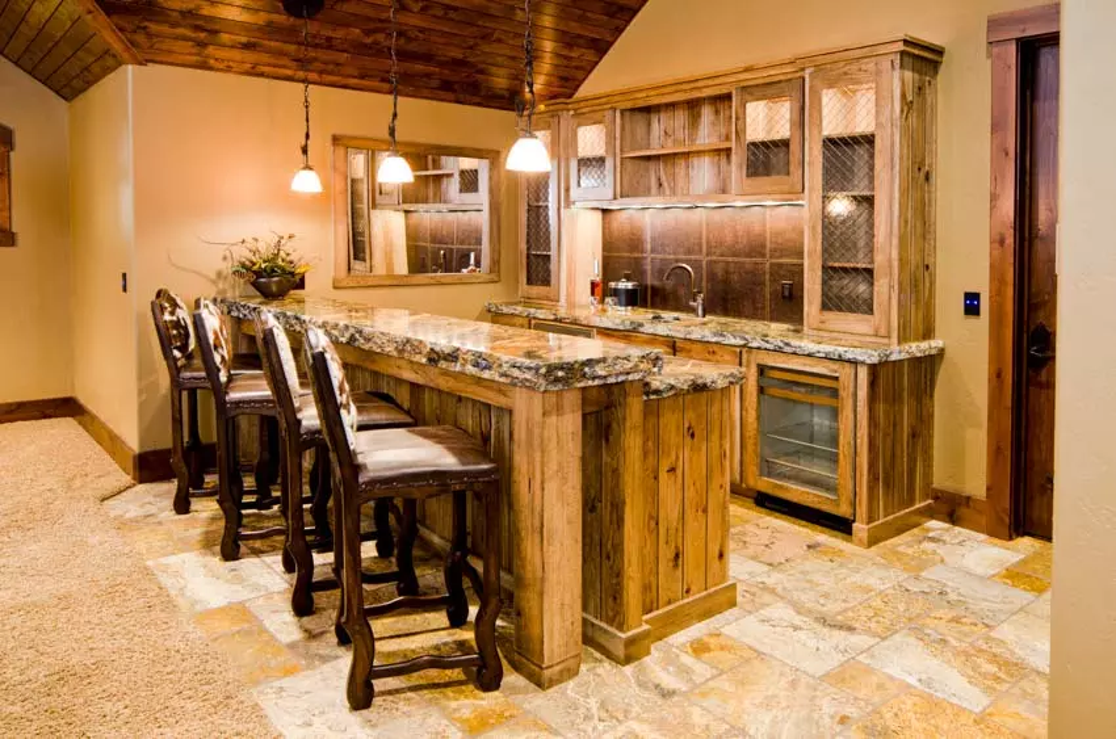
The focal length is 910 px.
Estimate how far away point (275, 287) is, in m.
5.12
